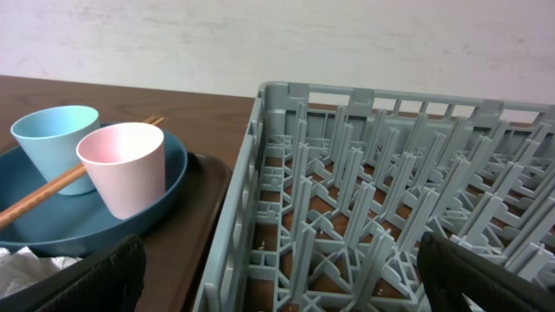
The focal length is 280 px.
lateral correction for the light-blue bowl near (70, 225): Left.
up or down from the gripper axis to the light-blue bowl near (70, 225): Down.
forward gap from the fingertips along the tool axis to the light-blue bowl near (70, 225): 15 centimetres.
